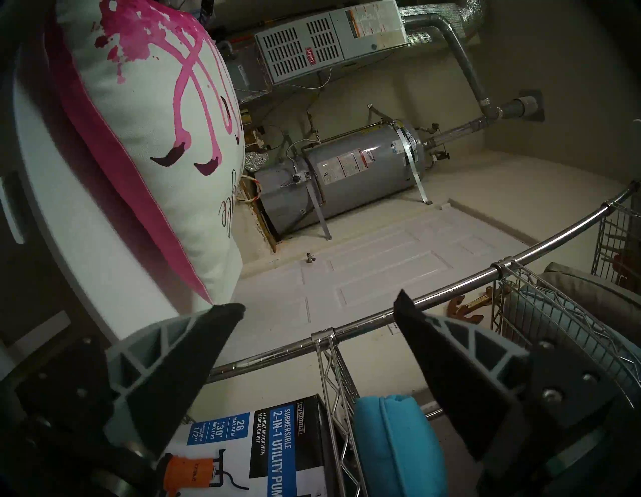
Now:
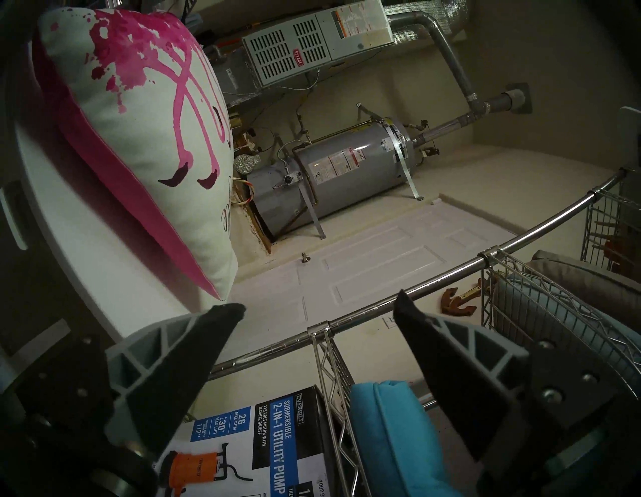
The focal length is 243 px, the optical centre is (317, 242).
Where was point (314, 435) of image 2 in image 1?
[314, 447]
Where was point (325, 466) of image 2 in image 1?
[324, 479]
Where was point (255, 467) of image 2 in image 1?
[252, 476]
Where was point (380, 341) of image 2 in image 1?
[384, 347]
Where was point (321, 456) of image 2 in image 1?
[321, 469]
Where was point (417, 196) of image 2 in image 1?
[425, 200]
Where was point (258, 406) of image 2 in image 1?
[257, 413]
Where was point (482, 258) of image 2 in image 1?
[495, 268]
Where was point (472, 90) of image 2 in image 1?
[484, 94]
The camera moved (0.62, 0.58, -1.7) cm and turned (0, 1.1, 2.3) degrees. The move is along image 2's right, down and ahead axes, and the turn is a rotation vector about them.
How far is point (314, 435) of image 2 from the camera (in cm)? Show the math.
Match in image 1: (314, 447)
Lens distortion: too large to triangulate
Estimated depth: about 30.9 cm
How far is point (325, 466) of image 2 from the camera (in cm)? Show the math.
Match in image 1: (324, 479)
Lens distortion: too large to triangulate
Estimated depth: about 26.6 cm
